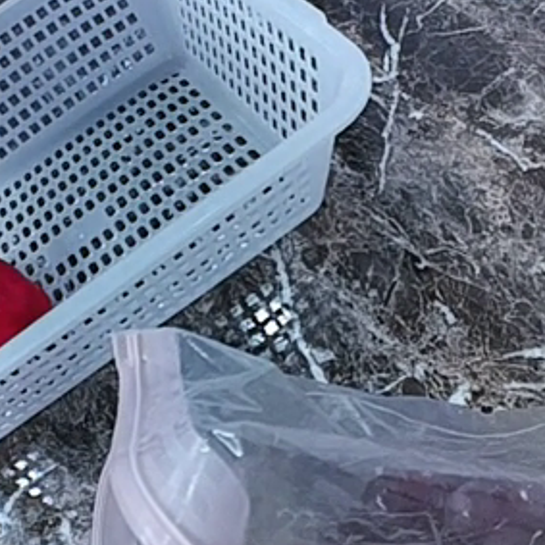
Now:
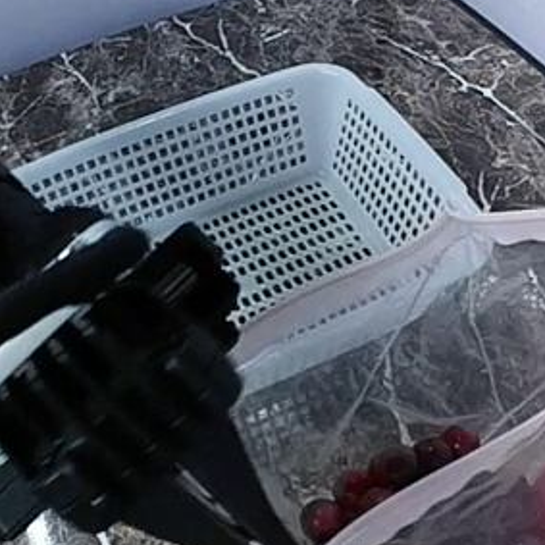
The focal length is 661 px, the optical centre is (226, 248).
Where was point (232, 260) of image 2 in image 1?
[77, 195]
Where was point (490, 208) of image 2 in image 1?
[399, 47]
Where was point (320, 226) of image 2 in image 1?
[179, 123]
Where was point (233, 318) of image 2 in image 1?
[83, 268]
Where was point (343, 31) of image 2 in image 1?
out of view
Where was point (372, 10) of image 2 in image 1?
out of view
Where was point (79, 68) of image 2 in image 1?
out of view
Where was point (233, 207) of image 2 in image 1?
[77, 129]
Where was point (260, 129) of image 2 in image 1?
[81, 27]
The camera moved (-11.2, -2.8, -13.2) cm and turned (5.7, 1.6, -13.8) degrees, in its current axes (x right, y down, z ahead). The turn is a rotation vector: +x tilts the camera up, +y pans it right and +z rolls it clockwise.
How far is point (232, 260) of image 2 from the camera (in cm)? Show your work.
Match in image 1: (77, 195)
Lens distortion: small
Corrected for the turn = (77, 195) rotated by (-5.7, -1.6, 13.8) degrees = (68, 224)
Shift in x = 68 − 232 = -164 px
Pixels from centre = 68 − 226 = -158 px
Depth = (focal length × move right − pixels from centre × move ahead) ÷ shift = (661 × (-11.2) − (-158) × (-13.2)) ÷ (-164) = (-7403.2 − 2085.6) ÷ (-164) = -9488.8 ÷ (-164) = 57.9 cm
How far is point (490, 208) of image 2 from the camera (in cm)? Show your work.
Match in image 1: (399, 47)
Lens distortion: too large to triangulate
Estimated depth ≈ 57.9 cm
